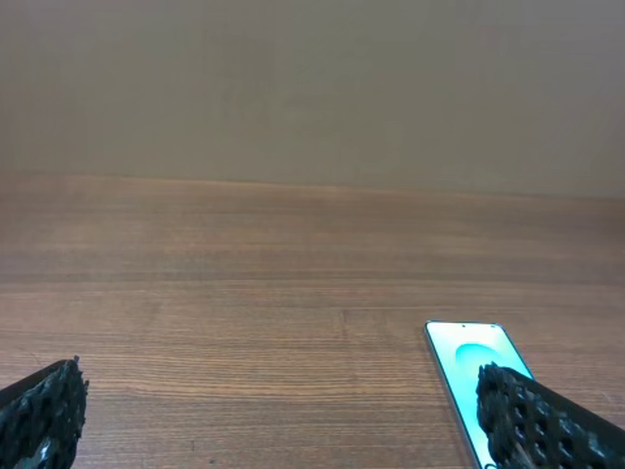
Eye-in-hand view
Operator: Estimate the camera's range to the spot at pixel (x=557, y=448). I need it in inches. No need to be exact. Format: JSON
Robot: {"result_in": 3}
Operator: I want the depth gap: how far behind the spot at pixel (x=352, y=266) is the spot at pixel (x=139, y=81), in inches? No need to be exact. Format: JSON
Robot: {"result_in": 4}
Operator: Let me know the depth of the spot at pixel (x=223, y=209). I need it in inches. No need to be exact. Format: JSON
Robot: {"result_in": 21}
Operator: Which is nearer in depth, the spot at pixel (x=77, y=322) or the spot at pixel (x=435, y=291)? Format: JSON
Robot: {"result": "spot at pixel (x=77, y=322)"}
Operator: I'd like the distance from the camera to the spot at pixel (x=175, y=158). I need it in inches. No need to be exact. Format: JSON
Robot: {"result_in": 23}
